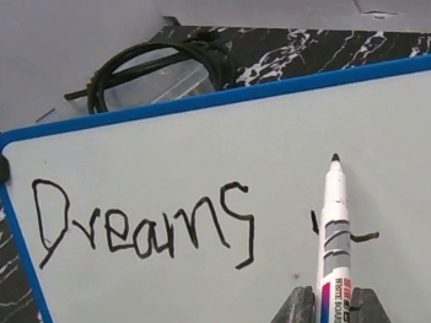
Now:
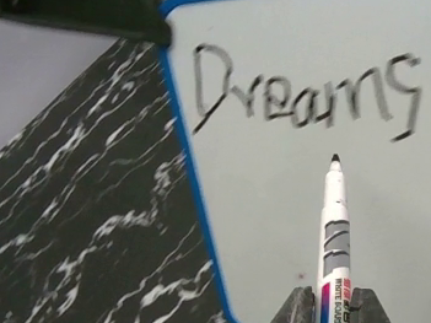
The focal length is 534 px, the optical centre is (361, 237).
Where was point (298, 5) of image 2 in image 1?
[124, 141]
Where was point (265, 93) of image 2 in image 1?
[105, 226]
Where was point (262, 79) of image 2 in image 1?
[99, 211]
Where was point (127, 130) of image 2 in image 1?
[9, 270]
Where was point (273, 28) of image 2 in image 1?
[102, 166]
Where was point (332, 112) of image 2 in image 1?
[172, 242]
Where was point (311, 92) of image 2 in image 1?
[149, 223]
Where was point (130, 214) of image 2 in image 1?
out of view
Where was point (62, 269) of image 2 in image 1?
out of view
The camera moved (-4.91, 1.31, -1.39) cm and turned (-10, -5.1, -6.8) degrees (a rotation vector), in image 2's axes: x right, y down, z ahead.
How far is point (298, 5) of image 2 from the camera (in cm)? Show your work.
In image 1: (124, 141)
Lens distortion: small
With the camera's turn undone = (124, 141) rotated by (10, 5.1, 6.8) degrees = (187, 20)
Parallax in x = 187 - 298 = -111 px
Pixels from centre = 187 - 361 = -174 px
Depth = (focal length * move right - pixels from centre * move ahead) / parallax = (534 * (-4.91) - (-174) * (-1.39)) / (-111) = (-2621.94 - 241.86) / (-111) = -2863.8 / (-111) = 25.8 cm
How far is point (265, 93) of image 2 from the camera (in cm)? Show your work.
In image 1: (105, 226)
Lens distortion: small
With the camera's turn undone = (105, 226) rotated by (10, 5.1, 6.8) degrees = (165, 106)
Parallax in x = 165 - 265 = -100 px
Pixels from centre = 165 - 361 = -196 px
Depth = (focal length * move right - pixels from centre * move ahead) / parallax = (534 * (-4.91) - (-196) * (-1.39)) / (-100) = (-2621.94 - 272.44) / (-100) = -2894.38 / (-100) = 28.9 cm
